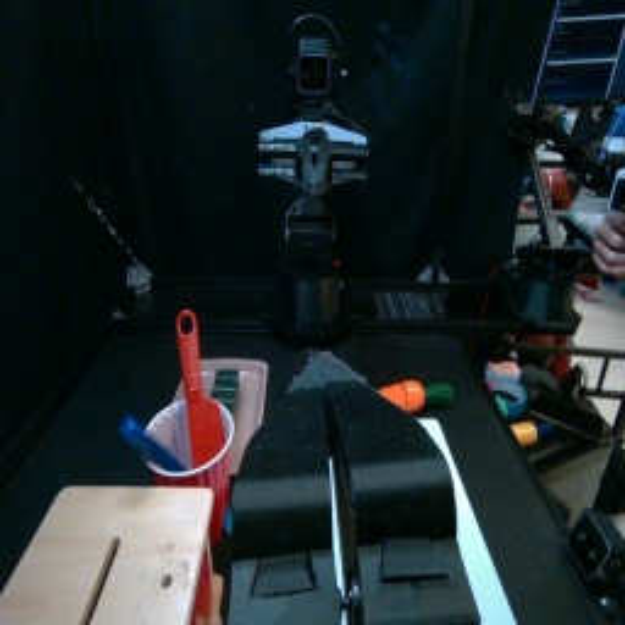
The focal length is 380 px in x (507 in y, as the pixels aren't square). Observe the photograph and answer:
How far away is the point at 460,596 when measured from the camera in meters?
0.066

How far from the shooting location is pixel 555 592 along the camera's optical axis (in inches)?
15.34

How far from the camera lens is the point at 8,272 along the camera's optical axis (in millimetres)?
524

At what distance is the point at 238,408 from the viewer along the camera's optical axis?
1.952ft

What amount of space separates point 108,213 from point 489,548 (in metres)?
0.805

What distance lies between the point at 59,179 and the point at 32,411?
0.288 metres

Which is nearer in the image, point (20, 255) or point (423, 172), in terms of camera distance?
point (20, 255)

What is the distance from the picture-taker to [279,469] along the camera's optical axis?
86mm

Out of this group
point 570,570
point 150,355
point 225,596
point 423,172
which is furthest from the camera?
point 423,172

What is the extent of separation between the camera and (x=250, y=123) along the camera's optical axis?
799 millimetres

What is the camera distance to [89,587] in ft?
0.926

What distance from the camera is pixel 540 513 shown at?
458 mm

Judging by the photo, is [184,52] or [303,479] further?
[184,52]

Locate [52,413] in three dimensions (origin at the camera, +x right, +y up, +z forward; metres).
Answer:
(-0.409, -0.111, 0.584)

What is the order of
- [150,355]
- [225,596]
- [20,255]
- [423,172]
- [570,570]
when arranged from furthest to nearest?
[423,172], [150,355], [20,255], [570,570], [225,596]

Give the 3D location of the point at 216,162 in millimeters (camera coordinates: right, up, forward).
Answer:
(-213, 259, 825)

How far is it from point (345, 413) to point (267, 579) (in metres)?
0.038

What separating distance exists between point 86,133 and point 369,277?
630 millimetres

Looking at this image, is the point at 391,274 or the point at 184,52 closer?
the point at 184,52

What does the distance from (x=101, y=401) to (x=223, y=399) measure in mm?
221

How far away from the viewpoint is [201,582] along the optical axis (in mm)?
306

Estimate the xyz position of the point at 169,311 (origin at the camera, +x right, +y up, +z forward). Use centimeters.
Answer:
(-31.1, 1.3, 81.6)

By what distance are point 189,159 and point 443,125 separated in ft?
1.818
